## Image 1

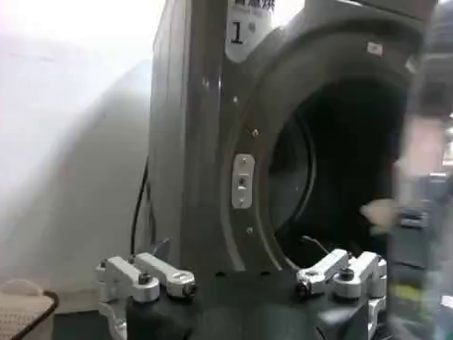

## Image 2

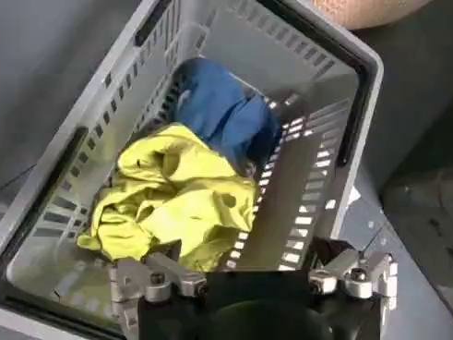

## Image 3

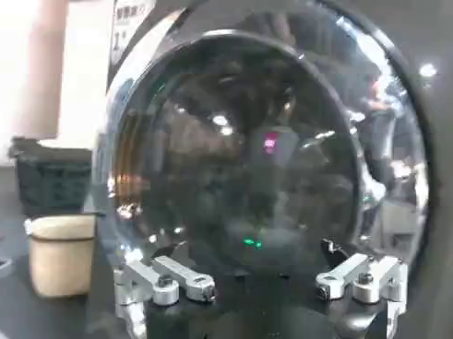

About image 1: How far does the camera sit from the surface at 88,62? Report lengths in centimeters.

114.7 cm.

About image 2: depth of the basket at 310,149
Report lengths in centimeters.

Somewhere near 44.1 cm.

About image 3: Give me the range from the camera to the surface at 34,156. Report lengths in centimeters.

About 164.4 cm from the camera.

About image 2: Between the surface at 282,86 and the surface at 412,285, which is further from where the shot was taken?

The surface at 412,285 is the more distant one.

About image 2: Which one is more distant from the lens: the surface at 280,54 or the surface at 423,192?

The surface at 423,192 is further.

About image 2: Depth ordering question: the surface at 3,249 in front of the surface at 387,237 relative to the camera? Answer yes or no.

yes

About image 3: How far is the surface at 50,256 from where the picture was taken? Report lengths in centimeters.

I'd say 102.1 cm.

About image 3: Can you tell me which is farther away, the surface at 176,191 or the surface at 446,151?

My answer is the surface at 176,191.

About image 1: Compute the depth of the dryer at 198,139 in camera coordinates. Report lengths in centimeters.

Looks like 45.2 cm.

